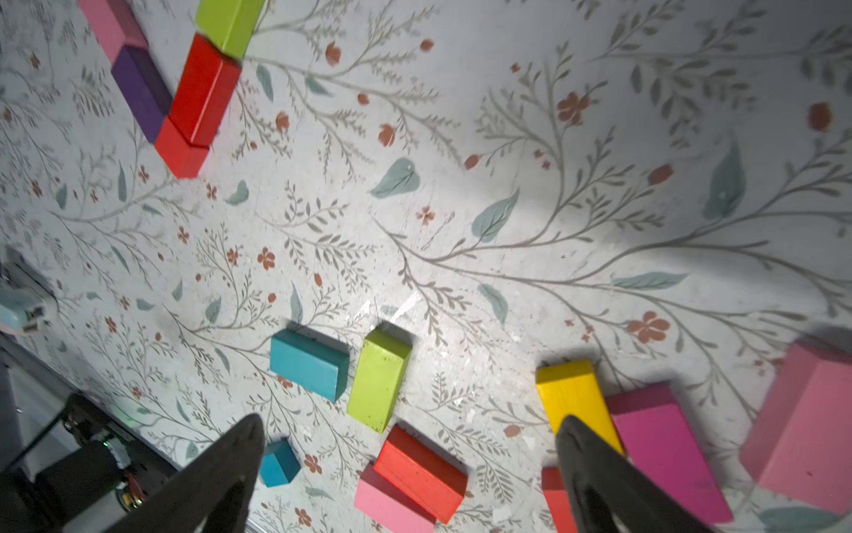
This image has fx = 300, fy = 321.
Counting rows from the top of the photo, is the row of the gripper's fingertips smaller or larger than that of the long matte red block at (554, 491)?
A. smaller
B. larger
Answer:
A. smaller
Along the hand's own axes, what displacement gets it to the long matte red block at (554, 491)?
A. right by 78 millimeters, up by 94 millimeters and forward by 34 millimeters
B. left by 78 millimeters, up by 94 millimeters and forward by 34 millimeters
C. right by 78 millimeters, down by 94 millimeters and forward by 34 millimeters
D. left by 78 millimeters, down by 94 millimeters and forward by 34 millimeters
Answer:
C. right by 78 millimeters, down by 94 millimeters and forward by 34 millimeters
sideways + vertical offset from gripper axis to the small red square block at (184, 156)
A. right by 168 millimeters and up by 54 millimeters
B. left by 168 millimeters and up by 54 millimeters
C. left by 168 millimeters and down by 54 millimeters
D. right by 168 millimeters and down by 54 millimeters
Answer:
B. left by 168 millimeters and up by 54 millimeters
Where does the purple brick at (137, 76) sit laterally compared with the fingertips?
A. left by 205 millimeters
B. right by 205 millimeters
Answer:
A. left by 205 millimeters
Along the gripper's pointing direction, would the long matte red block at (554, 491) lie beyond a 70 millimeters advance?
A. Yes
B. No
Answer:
B. No
